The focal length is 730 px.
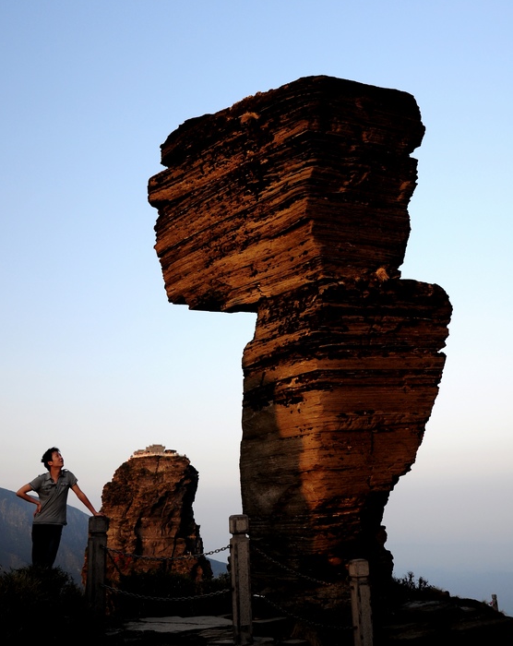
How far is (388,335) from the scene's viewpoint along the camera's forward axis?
12840 millimetres

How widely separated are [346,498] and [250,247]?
491 cm

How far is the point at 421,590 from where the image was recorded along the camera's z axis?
15190mm

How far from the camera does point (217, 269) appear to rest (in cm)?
1443

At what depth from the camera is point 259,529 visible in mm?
12791

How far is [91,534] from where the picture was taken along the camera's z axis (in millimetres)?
10948

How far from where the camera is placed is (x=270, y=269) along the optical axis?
43.9ft

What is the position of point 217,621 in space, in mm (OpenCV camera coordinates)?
(-630, 4794, 11814)

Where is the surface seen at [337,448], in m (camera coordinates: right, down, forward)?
(1.33, 2.06, 12.07)

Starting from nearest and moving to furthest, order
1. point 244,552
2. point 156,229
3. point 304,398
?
point 244,552
point 304,398
point 156,229

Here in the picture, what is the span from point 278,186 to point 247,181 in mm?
823

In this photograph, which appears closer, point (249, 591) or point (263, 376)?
point (249, 591)

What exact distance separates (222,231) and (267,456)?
176 inches

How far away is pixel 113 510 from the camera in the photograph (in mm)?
34116

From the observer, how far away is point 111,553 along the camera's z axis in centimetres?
3339

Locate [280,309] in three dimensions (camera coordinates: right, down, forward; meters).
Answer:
(0.44, -0.24, 13.14)

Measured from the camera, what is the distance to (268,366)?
13.2 meters

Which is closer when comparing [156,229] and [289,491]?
[289,491]

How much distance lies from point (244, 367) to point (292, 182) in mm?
3574

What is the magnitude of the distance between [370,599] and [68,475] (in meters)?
4.90

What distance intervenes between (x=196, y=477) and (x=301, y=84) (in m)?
25.1

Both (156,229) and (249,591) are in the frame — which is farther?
(156,229)

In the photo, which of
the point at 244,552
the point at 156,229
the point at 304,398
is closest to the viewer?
the point at 244,552
